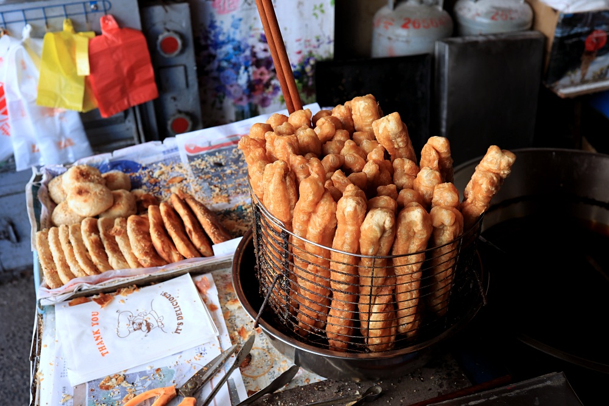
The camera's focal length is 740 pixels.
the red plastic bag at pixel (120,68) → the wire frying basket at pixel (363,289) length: 48 inches.
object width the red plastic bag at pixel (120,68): 7 inches.
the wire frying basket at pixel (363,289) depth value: 45 inches.
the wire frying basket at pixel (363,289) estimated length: 14 inches.
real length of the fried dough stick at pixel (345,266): 10 inches.
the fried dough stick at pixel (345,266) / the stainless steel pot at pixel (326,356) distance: 6 inches.
